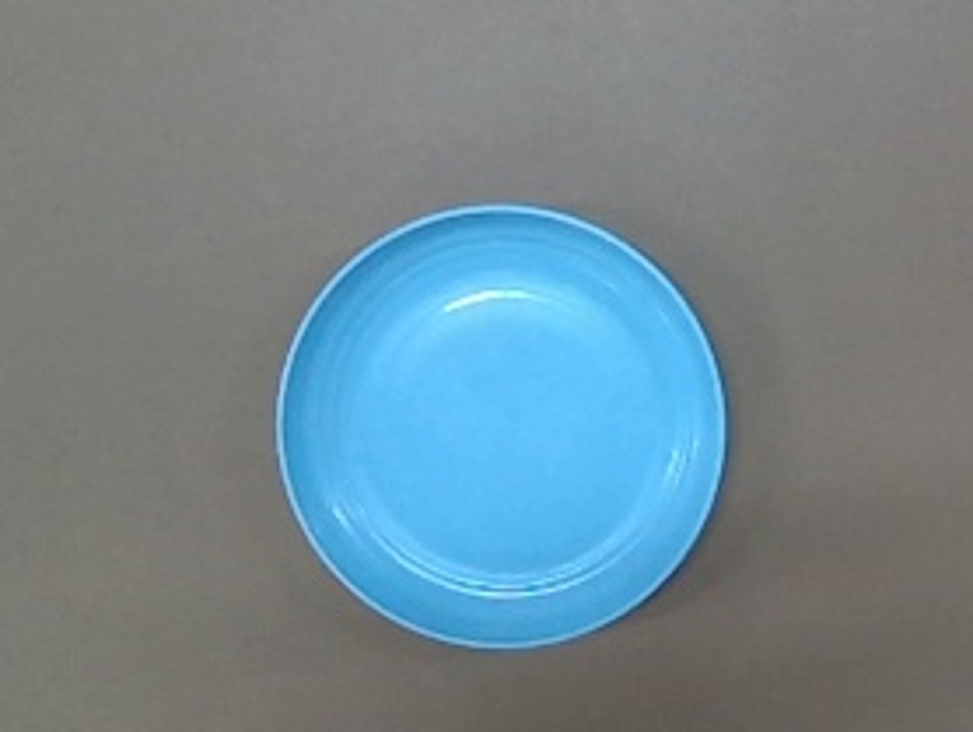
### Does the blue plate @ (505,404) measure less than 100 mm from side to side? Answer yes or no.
No.

